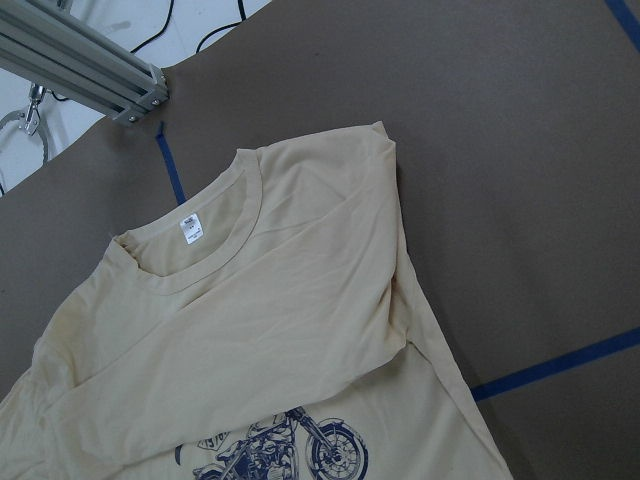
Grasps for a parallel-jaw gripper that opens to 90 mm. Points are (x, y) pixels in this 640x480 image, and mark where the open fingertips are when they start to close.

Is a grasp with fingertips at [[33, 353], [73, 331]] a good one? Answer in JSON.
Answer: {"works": true}

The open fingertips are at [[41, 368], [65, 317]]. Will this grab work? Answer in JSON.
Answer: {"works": false, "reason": "too_narrow"}

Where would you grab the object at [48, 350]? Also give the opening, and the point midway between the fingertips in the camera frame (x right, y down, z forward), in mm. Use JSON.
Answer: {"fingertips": [[40, 326], [72, 346]], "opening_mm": 56, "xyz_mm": [-288, 106, 501]}

